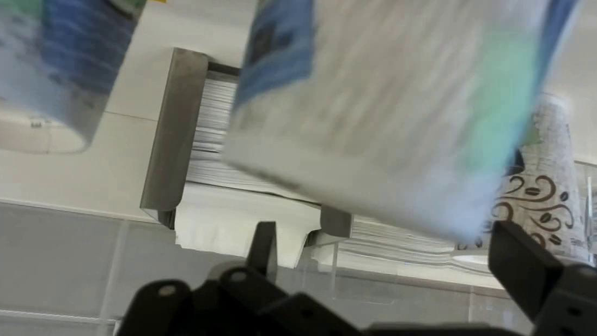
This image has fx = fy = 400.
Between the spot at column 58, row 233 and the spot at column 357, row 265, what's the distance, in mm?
293

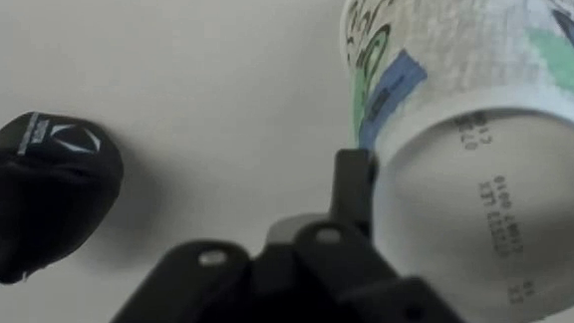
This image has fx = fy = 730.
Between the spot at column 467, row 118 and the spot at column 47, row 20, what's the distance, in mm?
215

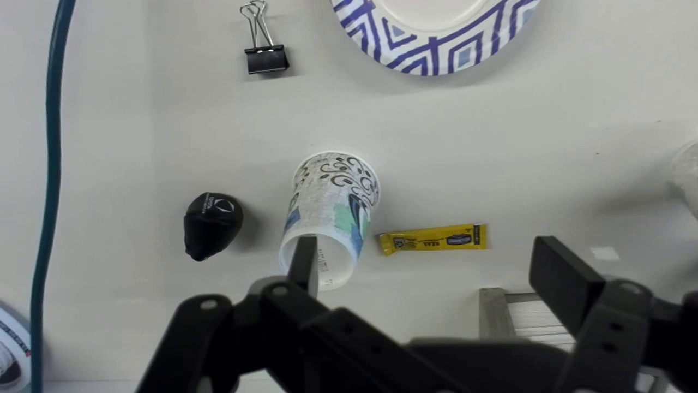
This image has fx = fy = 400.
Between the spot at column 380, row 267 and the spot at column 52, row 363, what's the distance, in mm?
571

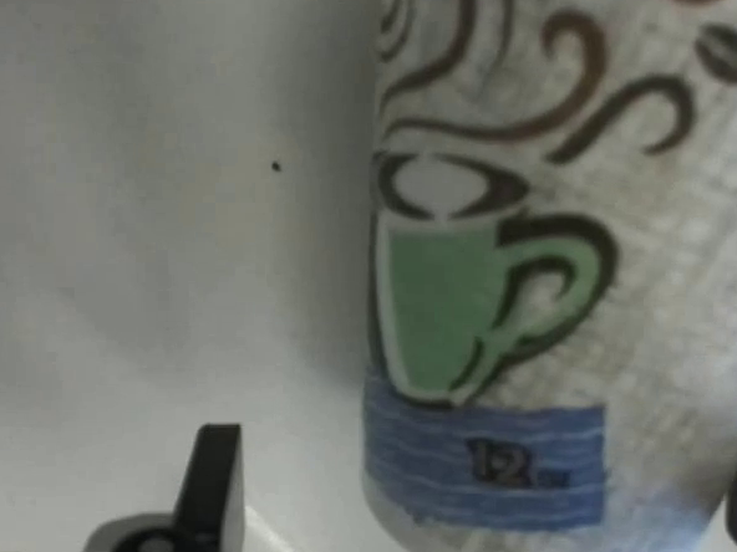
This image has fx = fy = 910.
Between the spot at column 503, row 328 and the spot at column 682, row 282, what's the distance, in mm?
23

